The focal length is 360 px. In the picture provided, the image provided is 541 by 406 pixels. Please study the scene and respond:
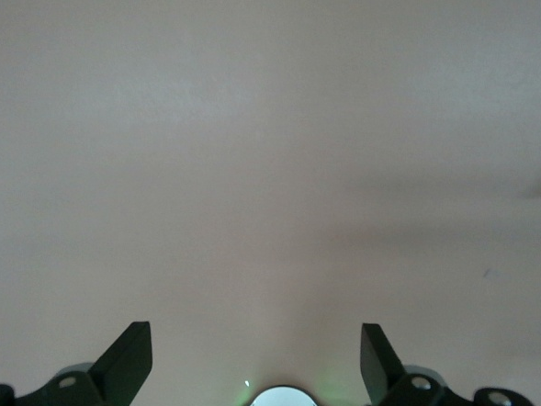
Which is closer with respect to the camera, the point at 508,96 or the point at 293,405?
the point at 508,96

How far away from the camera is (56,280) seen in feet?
2.323

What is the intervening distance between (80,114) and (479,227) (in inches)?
29.31

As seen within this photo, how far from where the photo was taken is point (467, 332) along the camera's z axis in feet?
2.209

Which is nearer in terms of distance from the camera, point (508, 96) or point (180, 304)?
point (508, 96)

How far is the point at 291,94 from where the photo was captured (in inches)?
23.92

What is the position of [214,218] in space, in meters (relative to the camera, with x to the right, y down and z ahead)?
(-0.103, 0.028, 0.661)

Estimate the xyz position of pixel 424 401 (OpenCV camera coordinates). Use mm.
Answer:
(42, 54, 94)

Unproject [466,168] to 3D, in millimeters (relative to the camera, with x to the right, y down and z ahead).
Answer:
(342, -60, 613)

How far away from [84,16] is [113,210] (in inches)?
13.20

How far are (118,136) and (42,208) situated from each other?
208mm

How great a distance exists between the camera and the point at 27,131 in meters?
0.651

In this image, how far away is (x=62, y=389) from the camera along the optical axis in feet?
0.335

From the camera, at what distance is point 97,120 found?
63.9cm

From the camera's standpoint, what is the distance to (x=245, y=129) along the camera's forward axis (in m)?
0.625

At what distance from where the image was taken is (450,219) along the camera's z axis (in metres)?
0.632

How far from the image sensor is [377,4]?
0.570m

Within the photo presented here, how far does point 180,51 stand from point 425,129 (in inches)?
17.22

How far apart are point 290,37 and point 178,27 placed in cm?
18.7

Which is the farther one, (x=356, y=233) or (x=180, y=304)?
(x=180, y=304)

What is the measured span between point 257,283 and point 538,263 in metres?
0.522
